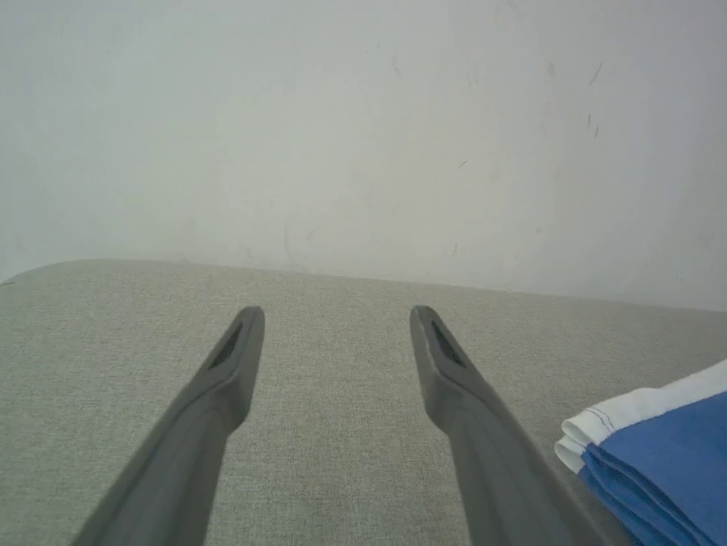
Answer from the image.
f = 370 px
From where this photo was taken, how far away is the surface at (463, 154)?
Approx. 20.4 inches.
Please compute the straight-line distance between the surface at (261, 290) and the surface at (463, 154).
Approx. 13.0 inches.
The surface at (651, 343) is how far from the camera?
Approx. 15.4 inches.
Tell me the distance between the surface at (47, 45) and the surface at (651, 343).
Approx. 29.1 inches.
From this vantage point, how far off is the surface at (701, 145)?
Approx. 21.7 inches.
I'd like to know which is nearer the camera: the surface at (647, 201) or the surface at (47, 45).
The surface at (47, 45).
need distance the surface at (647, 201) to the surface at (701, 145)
Approx. 4.1 inches.
